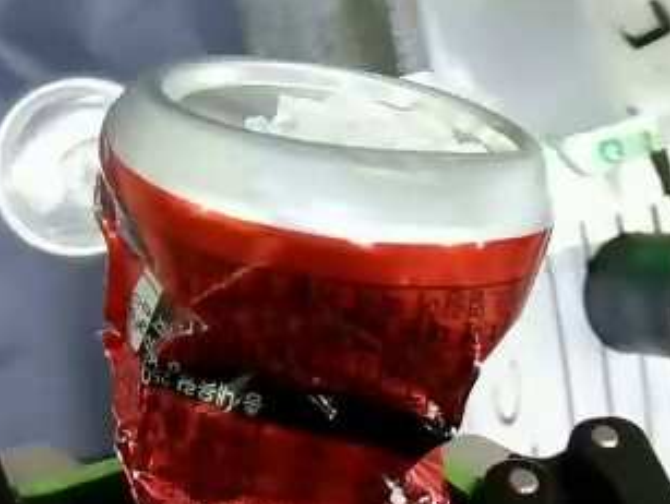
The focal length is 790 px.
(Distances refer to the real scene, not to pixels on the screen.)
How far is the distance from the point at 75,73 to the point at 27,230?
6.5cm

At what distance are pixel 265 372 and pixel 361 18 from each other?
0.679 ft

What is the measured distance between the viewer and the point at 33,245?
0.289 m

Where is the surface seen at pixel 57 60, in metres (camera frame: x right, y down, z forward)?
(-0.109, -0.076, 0.293)

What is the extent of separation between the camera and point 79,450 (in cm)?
29.2

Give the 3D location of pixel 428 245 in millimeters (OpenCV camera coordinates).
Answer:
(10, -1, 81)

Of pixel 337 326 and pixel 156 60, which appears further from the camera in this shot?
pixel 156 60

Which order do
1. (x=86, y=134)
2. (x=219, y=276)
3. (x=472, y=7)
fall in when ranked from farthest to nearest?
(x=472, y=7) > (x=86, y=134) > (x=219, y=276)

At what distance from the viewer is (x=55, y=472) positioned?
0.347 feet

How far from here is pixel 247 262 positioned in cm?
8.1

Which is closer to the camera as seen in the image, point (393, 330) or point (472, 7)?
point (393, 330)

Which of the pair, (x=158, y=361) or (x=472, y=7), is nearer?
(x=158, y=361)

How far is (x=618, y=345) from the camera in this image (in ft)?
1.651

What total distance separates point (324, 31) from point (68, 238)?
0.127 metres

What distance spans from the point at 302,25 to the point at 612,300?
29.1 cm

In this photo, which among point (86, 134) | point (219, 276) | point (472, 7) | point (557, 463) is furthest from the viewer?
point (472, 7)

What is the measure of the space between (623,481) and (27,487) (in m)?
0.085

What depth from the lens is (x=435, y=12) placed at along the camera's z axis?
0.467 m

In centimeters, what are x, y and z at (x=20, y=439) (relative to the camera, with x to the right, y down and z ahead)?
(-12.0, 7.6, 28.7)

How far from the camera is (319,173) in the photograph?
3.15 inches

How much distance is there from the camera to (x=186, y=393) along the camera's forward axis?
0.088m

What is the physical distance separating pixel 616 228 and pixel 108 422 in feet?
1.151

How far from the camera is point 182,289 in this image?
84 millimetres
